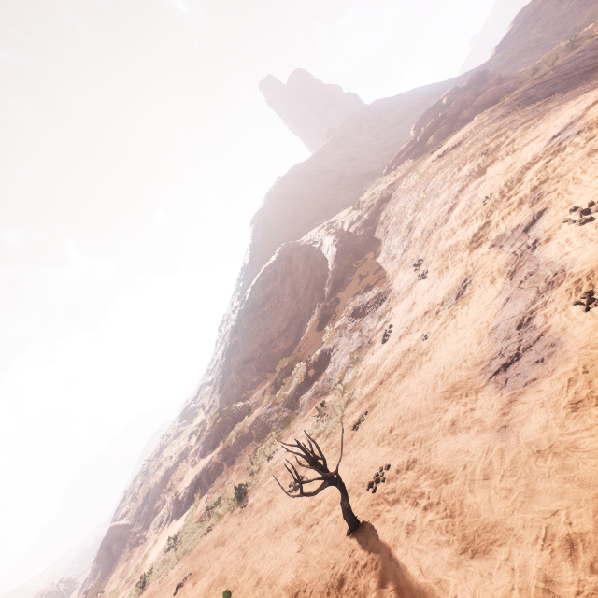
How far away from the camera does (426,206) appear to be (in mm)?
14484

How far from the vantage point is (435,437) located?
5.49 metres

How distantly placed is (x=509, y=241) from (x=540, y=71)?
24979 mm

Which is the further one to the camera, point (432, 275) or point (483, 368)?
point (432, 275)

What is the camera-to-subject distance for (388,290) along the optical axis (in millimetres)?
14039

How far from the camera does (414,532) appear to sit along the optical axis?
14.0ft

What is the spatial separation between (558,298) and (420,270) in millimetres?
7049

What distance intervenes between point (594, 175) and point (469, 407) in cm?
603

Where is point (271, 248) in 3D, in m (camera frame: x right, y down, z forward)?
(-3.53, -6.53, 38.34)

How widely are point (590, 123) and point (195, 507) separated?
24.7m

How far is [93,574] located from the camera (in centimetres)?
3195

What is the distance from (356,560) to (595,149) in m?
10.2

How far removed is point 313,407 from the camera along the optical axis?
47.2 feet

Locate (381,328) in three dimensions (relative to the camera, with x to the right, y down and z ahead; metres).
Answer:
(3.58, 1.28, 12.96)

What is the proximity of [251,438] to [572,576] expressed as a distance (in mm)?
16961

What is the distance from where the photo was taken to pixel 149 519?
26.5 meters

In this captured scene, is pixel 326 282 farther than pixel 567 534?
Yes

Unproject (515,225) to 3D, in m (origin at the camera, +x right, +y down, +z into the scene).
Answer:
(5.86, -1.99, 8.09)

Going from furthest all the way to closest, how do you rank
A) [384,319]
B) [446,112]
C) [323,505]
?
1. [446,112]
2. [384,319]
3. [323,505]

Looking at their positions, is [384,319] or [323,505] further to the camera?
[384,319]

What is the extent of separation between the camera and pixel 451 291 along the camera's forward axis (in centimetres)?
915

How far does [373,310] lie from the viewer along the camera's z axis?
1425 centimetres

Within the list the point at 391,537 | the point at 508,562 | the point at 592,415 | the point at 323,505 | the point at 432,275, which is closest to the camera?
the point at 508,562
